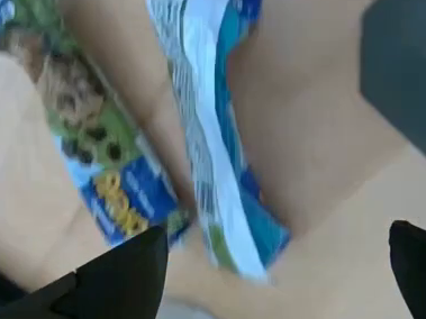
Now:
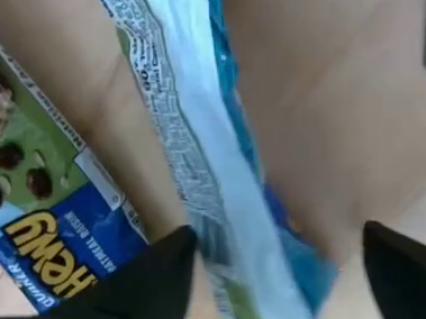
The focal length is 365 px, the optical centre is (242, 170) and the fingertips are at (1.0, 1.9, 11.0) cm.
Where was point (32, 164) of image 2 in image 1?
[110, 141]
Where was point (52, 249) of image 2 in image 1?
[116, 195]
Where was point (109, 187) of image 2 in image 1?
[154, 160]
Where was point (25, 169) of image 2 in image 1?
[106, 143]
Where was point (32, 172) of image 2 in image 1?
[109, 146]
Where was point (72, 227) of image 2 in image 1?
[130, 182]
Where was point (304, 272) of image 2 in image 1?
[262, 231]
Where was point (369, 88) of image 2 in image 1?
[323, 106]
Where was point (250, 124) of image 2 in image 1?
[237, 128]
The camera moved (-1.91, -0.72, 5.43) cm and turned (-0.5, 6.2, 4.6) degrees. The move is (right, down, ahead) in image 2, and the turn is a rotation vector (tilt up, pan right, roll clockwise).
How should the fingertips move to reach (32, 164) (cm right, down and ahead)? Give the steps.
Same point in image 1: (110, 141)
Lens distortion: small
With the camera's turn undone = (110, 141) rotated by (0.5, -6.2, -4.6) degrees = (61, 149)
Disparity in x = 61 - 32 = 29 px
Pixels from centre = 61 - 242 = -181 px
Depth = (focal length * move right - pixels from centre * move ahead) / disparity = (365 * (-1.91) - (-181) * 5.43) / 29 = (-697.15 - (-982.83)) / 29 = 285.68 / 29 = 9.9 cm
Right of the camera = (x - centre x) * depth / focal length = (32 - 242) * 9.9 / 365 = -5.7 cm
Down from the camera = (y - centre y) * depth / focal length = (164 - 170) * 9.9 / 365 = -0.2 cm
From the fingertips = (right, down, depth) - fingertips = (-5.7, -0.2, 9.9) - (1.0, 1.9, 11.0) = (-6.7, -2.1, -1.1) cm
Would closing now pinch that exact spot? no
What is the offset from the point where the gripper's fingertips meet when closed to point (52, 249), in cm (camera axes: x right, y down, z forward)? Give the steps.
Same point in image 1: (116, 195)
Lens distortion: small
With the camera's turn undone = (116, 195) rotated by (0.5, -6.2, -4.6) degrees = (72, 205)
Disparity in y = 205 - 249 = -44 px
Pixels from centre = 205 - 170 = 35 px
Depth = (focal length * move down - pixels from centre * move ahead) / disparity = (365 * (-0.72) - 35 * 5.43) / (-44) = (-262.8 - 190.05) / (-44) = -452.85 / (-44) = 10.3 cm
Right of the camera = (x - centre x) * depth / focal length = (52 - 242) * 10.3 / 365 = -5.4 cm
Down from the camera = (y - centre y) * depth / focal length = (249 - 170) * 10.3 / 365 = 2.2 cm
From the fingertips = (right, down, depth) - fingertips = (-5.4, 2.2, 10.3) - (1.0, 1.9, 11.0) = (-6.4, 0.3, -0.7) cm
Would closing now pinch that exact spot? no
